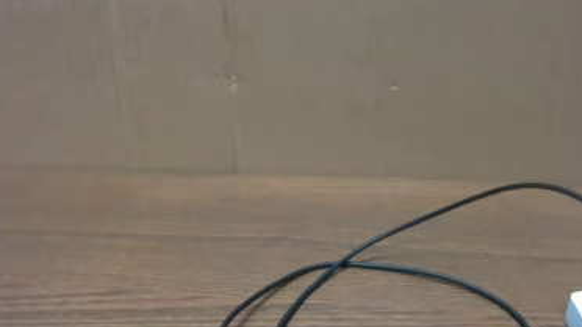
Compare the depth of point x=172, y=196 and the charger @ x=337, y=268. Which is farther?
point x=172, y=196
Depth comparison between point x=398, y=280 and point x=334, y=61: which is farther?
point x=334, y=61
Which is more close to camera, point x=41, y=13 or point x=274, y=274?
point x=274, y=274
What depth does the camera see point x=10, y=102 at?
26.8 inches
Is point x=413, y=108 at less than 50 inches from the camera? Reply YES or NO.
YES
